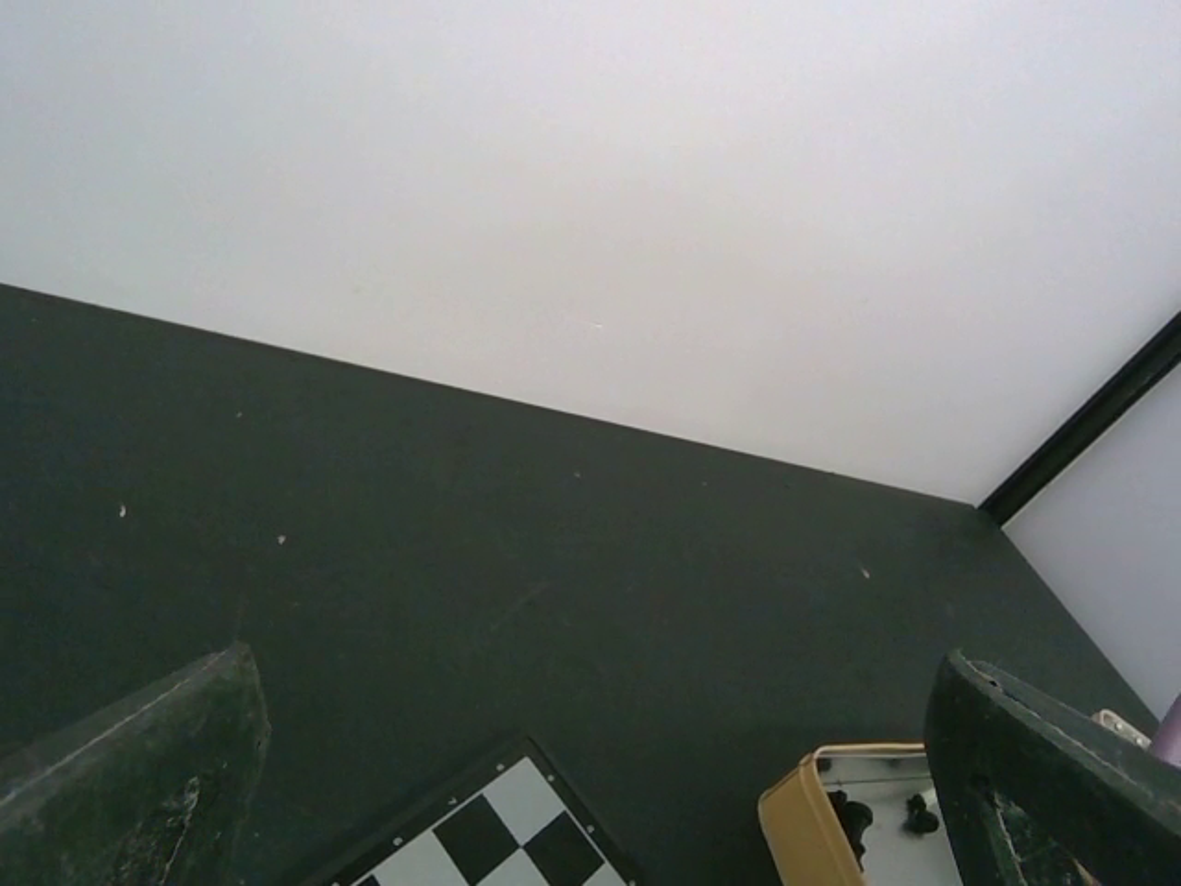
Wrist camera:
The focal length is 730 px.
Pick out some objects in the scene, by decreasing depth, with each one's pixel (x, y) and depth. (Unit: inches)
small black object: [921, 822], 18.7 in
small black object: [855, 818], 17.1 in
tan box: [798, 822], 15.9 in
black and white checkerboard: [513, 820], 13.9 in

